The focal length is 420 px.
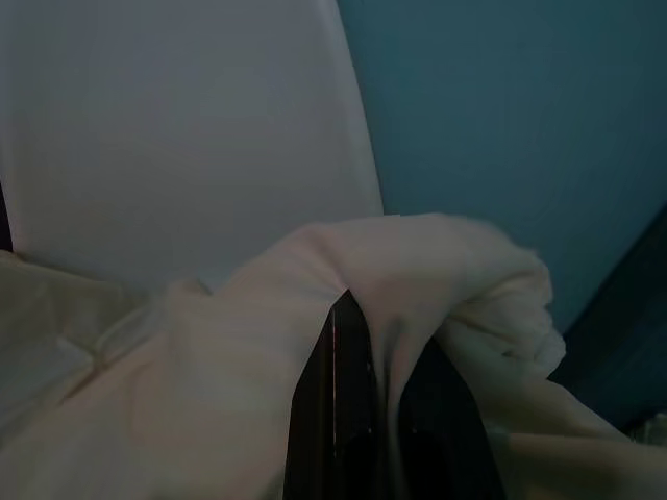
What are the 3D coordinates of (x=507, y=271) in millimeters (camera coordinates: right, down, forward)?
(43, 6, 104)

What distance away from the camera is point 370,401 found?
0.072 meters

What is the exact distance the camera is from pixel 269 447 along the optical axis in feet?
0.304

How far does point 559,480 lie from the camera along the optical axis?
8.3cm

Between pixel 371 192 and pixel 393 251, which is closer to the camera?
pixel 393 251

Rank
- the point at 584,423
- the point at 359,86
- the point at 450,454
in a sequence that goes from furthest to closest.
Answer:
1. the point at 359,86
2. the point at 584,423
3. the point at 450,454

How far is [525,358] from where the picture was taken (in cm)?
10.2

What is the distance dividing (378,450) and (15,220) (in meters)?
0.445

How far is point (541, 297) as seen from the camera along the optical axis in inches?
4.29

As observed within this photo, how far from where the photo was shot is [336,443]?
2.65 inches

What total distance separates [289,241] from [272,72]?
0.268 m

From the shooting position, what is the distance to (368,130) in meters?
0.381

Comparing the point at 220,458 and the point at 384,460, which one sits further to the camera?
the point at 220,458

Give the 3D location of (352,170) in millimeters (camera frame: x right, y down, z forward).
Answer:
(18, -68, 384)

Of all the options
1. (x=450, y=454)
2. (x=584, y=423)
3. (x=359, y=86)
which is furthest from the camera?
(x=359, y=86)

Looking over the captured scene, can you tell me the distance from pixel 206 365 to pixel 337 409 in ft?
0.189

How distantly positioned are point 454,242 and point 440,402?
0.044m

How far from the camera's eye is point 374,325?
8.3 cm

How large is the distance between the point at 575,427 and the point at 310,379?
0.199 ft

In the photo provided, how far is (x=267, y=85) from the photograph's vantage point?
358 mm

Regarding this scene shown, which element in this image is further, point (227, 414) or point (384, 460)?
point (227, 414)

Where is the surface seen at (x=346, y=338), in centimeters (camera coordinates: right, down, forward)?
(0.3, 1.8, 8.0)
